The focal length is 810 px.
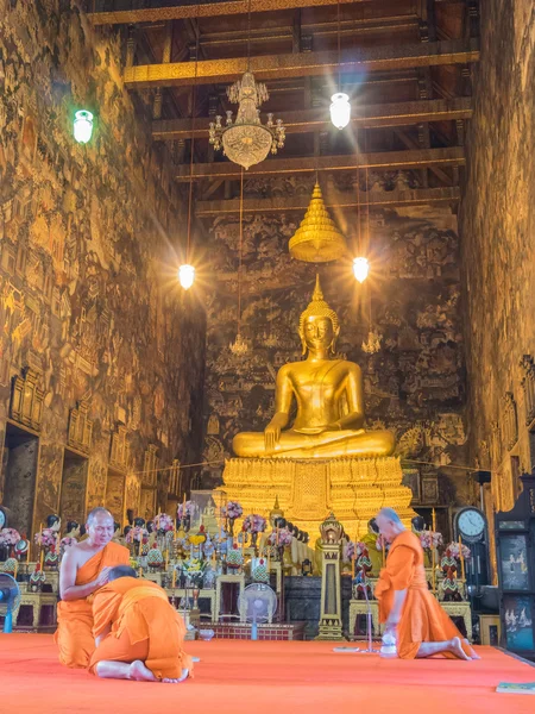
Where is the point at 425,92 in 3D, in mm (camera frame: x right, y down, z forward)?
(2371, -3981, 12250)

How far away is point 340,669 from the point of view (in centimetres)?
354

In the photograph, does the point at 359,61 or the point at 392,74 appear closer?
the point at 359,61

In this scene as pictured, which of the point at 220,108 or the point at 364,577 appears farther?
the point at 220,108

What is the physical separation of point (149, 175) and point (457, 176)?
523 cm

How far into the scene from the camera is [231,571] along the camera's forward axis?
6.24 metres

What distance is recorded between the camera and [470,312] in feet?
40.6

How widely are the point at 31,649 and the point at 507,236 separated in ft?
19.9

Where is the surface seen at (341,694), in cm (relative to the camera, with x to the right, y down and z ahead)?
(23, 106, 257)

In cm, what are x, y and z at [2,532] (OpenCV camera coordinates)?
(-200, 133, 616)

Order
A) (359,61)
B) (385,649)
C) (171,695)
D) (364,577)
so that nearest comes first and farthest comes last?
(171,695) → (385,649) → (364,577) → (359,61)

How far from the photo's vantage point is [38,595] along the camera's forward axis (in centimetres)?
601

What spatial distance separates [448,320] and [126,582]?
37.0 feet

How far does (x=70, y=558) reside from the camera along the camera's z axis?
3553 millimetres

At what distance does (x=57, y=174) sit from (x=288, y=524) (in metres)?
4.15

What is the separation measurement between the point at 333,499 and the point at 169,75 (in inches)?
221

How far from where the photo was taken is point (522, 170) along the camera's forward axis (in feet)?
23.4

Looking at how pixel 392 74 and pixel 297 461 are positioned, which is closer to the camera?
pixel 297 461

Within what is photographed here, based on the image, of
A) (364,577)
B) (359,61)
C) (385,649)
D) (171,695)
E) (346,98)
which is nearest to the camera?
(171,695)

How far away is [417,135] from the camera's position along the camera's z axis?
1351 cm

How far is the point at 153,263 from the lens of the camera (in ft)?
37.8

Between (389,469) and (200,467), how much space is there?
5004mm

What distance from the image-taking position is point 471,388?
1258cm
